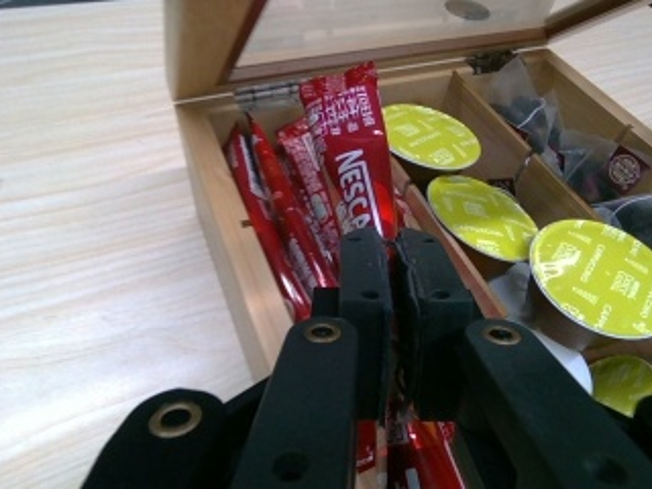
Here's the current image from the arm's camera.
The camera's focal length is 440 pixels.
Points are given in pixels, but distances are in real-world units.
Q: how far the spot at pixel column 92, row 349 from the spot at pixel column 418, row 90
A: 207 mm
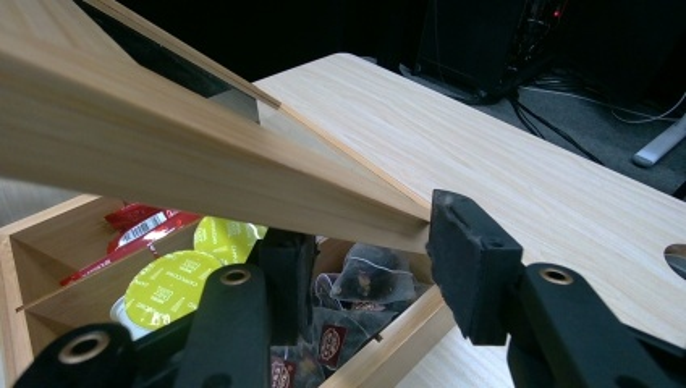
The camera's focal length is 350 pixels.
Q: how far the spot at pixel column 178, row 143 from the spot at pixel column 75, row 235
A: 276 mm
